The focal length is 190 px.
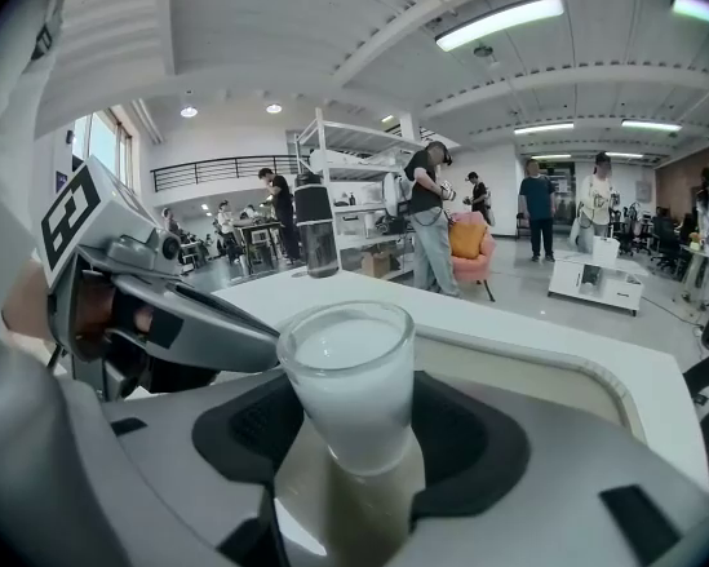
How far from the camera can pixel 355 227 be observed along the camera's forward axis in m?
2.127

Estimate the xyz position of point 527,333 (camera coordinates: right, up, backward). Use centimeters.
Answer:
(18.9, -5.7, -16.8)

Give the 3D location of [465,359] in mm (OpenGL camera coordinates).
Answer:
(102, -71, -159)

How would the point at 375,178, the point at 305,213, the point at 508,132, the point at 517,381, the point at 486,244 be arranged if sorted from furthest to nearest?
the point at 508,132 > the point at 375,178 > the point at 486,244 > the point at 305,213 > the point at 517,381

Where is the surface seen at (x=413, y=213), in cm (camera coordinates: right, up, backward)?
(50.5, 59.3, -155.9)

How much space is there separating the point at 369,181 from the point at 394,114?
5.251 feet

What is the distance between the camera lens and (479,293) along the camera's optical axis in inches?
74.20

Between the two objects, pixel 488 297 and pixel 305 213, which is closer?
pixel 305 213

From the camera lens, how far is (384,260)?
2361 millimetres

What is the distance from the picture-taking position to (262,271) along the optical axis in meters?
3.055

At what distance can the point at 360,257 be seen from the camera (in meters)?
2.275

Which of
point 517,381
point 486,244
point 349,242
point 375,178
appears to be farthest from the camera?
point 375,178

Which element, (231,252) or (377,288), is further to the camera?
(231,252)

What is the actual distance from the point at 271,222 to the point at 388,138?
2.189 metres

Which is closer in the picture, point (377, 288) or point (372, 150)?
point (377, 288)

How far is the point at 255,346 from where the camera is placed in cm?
11.2

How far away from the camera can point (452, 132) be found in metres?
3.606

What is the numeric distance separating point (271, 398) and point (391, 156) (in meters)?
2.760

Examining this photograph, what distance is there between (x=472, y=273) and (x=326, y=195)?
1708 mm

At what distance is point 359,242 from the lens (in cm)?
215.0

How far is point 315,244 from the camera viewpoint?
0.477 metres

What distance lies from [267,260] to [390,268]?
2.402 m

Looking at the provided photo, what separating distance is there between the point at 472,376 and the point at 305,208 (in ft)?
1.482
